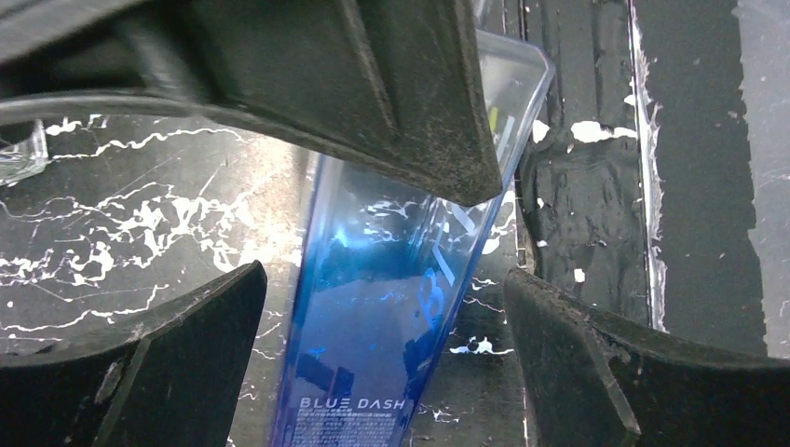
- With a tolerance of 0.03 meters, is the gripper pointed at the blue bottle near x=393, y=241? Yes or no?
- yes
